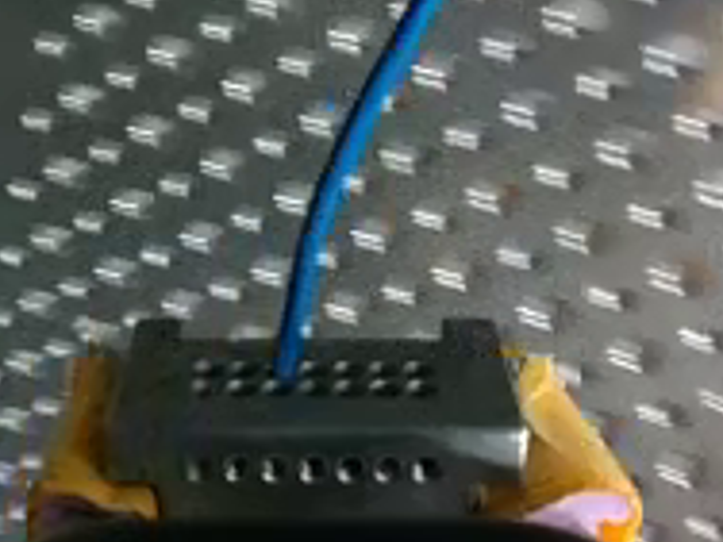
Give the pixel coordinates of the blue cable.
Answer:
[398,48]

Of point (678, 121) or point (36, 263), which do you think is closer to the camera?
point (678, 121)

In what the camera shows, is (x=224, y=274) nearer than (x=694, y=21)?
No

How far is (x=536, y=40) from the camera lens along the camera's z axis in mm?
226

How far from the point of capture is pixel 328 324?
0.269 meters

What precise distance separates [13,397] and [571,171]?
170 millimetres

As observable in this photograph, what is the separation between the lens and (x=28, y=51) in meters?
0.270

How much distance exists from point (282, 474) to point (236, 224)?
0.155 m

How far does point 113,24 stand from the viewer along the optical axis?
10.29 inches

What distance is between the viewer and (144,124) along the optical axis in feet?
0.875

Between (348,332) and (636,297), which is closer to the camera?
(636,297)

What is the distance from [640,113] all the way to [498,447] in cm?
12.4

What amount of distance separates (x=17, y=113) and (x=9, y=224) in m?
0.031

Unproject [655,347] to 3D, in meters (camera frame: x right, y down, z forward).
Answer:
(0.060, 0.016, 0.243)

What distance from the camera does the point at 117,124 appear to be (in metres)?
0.269

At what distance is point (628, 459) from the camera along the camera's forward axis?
0.255m

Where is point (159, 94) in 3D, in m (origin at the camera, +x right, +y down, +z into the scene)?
(-0.046, -0.041, 0.262)

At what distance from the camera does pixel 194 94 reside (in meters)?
0.258
